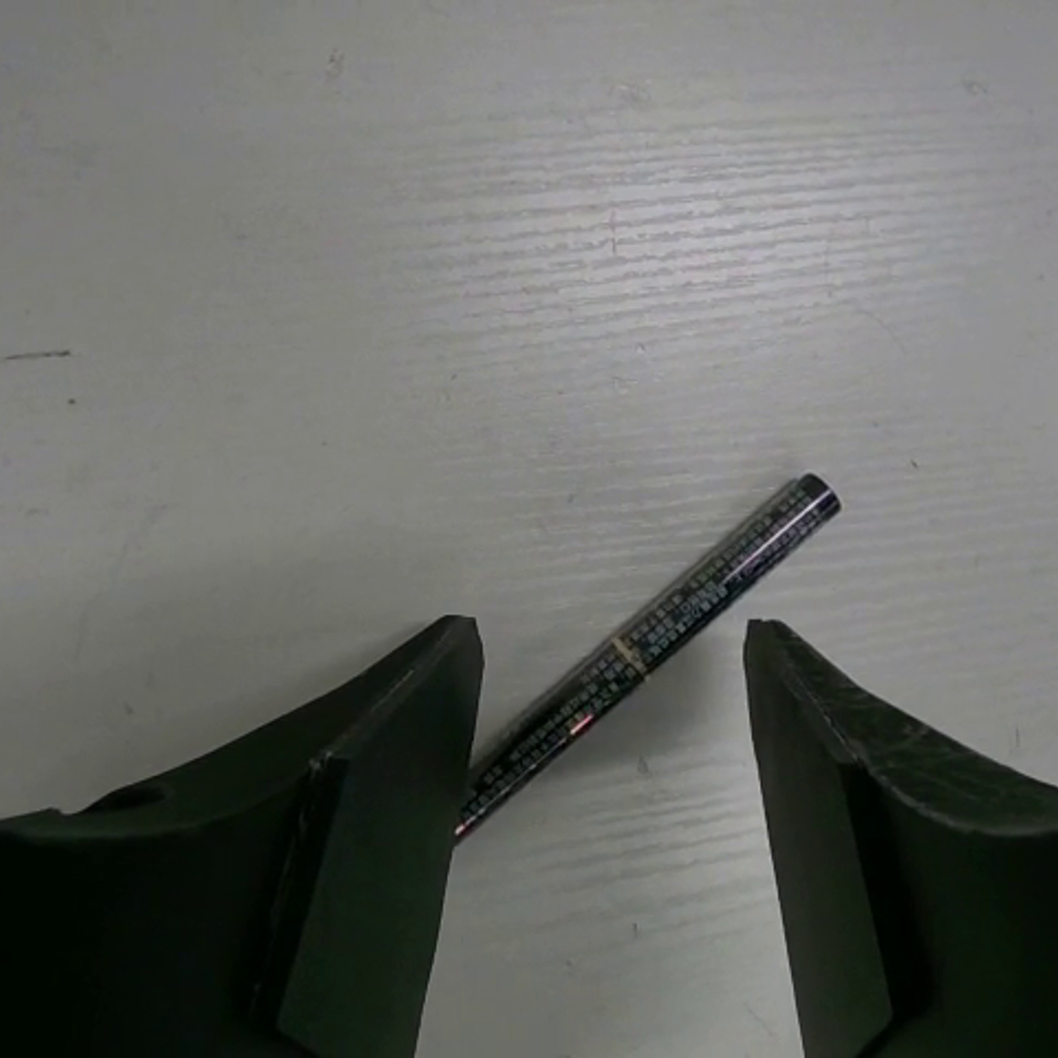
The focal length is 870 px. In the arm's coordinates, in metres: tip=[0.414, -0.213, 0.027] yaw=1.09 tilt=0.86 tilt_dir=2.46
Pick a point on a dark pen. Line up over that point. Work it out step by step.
Dark pen: at (660, 651)
Going straight down, the gripper lands at: (598, 626)
Error right in the picture ≈ 0.011 m
Error up in the picture ≈ -0.004 m
Picture right, in the arm's axes = (cos(yaw), sin(yaw)) = (cos(1.09), sin(1.09)) = (0.462, 0.887)
Picture up, in the arm's axes = (-sin(yaw), cos(yaw)) = (-0.887, 0.462)
Move = error right × picture right + error up × picture up = 0.011 × (0.462, 0.887) + (-0.004) × (-0.887, 0.462) = (0.009, 0.008) m
Target = tip + move = (0.414, -0.213) + (0.009, 0.008) = (0.423, -0.205) m
Length of the move = √(0.009² + 0.008²) = 0.012 m
Lined up before the move (within 0.02 m)? 0.012 < 0.02, so yes
